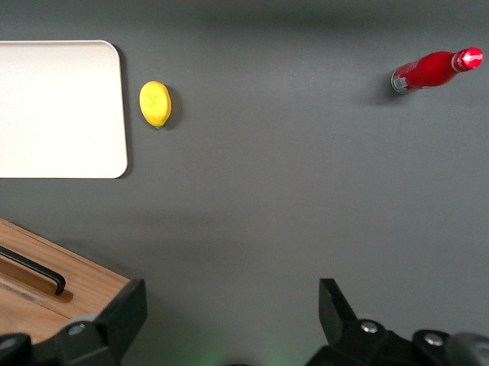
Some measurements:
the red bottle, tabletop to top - 180 millimeters
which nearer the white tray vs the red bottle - the red bottle
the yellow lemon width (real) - 57 millimeters
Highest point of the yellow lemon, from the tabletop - 40 millimeters
